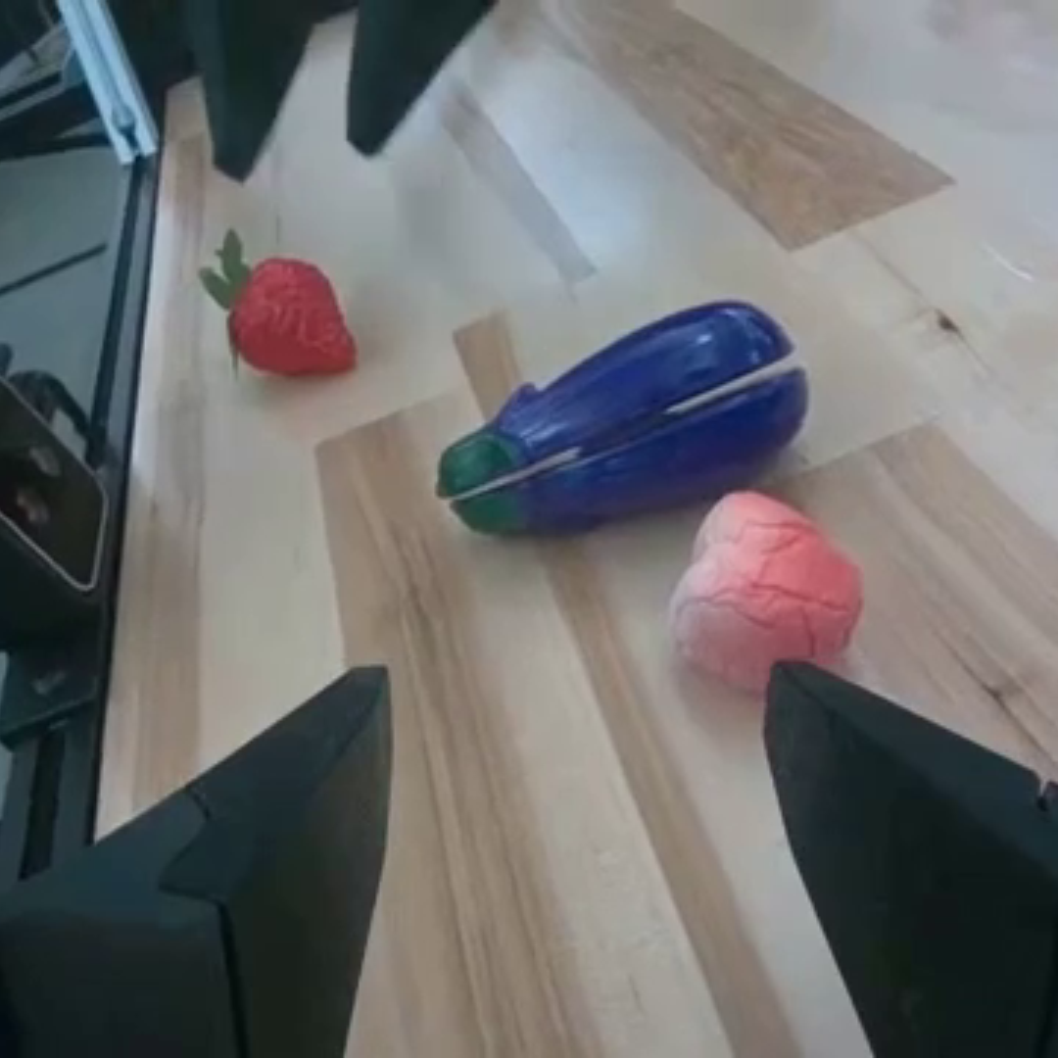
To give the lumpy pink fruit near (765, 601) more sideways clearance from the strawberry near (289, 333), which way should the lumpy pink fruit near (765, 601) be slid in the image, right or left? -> right
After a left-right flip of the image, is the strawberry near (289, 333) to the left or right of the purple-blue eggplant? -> right
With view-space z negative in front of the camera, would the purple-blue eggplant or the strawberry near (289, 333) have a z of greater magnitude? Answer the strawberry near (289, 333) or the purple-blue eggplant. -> the strawberry
